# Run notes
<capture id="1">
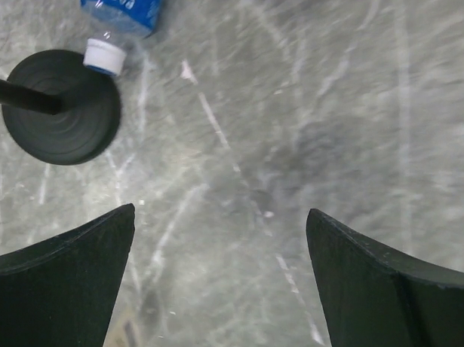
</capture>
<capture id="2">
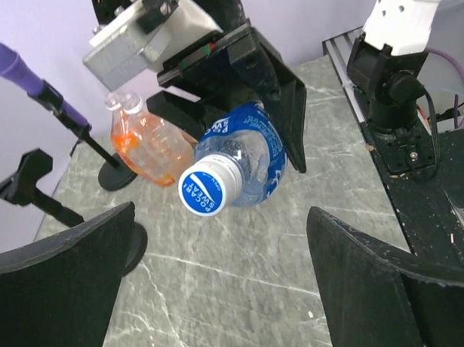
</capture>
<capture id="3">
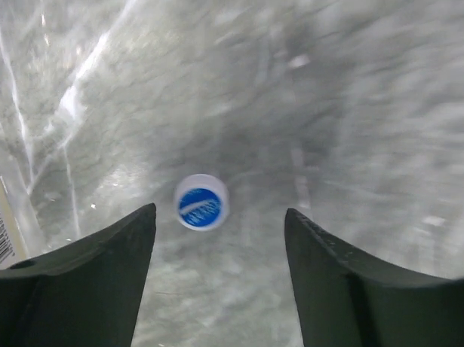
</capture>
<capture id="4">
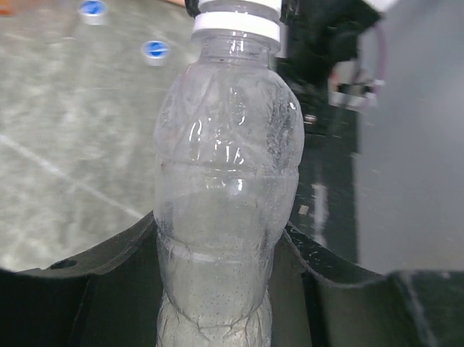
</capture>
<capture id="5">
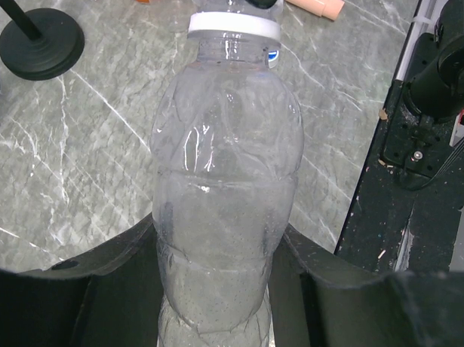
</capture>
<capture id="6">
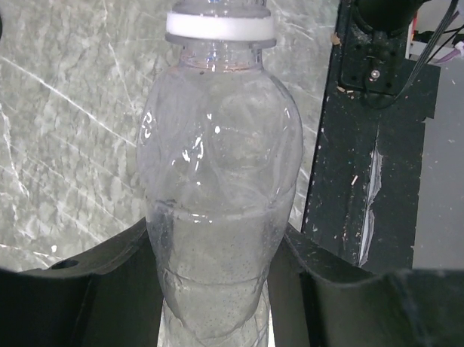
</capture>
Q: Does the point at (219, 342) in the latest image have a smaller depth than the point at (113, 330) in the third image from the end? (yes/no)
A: No
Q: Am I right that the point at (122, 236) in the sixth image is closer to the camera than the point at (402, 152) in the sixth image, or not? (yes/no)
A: Yes
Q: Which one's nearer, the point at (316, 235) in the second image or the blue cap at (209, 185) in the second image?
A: The point at (316, 235) in the second image
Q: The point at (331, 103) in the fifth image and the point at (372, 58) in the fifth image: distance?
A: Approximately 3.6 inches
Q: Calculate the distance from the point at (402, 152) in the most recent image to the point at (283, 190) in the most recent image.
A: Approximately 11.6 inches
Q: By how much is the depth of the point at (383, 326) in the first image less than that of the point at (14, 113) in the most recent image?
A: 10.6 inches
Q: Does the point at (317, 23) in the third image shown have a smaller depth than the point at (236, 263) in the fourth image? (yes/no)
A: No
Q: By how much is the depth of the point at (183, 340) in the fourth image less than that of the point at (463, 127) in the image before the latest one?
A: 10.6 inches
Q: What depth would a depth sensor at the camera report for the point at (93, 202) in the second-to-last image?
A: Approximately 13.5 inches
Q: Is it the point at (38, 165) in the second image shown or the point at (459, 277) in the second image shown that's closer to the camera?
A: The point at (459, 277) in the second image shown
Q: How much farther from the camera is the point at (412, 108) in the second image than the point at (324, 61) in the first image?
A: 5.1 inches
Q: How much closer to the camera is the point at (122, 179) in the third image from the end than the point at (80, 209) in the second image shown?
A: 12.6 inches
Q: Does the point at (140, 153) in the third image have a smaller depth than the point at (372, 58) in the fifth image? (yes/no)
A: Yes
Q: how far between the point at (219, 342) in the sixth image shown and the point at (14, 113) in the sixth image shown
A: Approximately 14.6 inches
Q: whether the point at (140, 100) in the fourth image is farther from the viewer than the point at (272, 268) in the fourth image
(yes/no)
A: Yes
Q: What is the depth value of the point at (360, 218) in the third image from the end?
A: Approximately 14.4 inches
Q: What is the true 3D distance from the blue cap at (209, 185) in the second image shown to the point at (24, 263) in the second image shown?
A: Approximately 3.7 inches
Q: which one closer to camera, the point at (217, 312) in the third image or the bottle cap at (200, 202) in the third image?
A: The bottle cap at (200, 202) in the third image
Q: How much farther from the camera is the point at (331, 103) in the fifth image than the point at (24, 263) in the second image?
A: 11.9 inches
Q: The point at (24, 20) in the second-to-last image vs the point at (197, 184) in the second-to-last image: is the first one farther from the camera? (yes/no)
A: Yes
